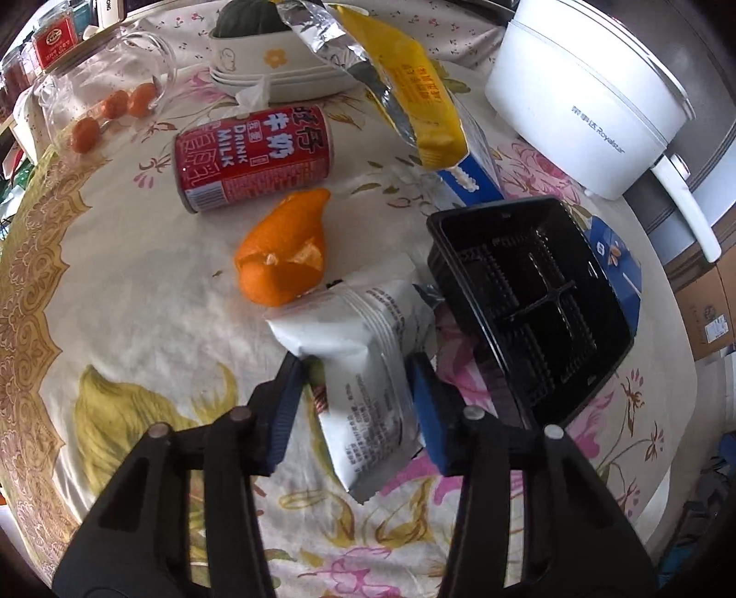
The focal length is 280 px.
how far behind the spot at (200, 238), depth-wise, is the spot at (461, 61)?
About 0.157 m.
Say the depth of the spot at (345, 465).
About 0.090 m.
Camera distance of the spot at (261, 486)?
About 0.098 m.
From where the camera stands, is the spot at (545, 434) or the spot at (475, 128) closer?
The spot at (545, 434).
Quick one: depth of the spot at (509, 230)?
About 0.151 m.
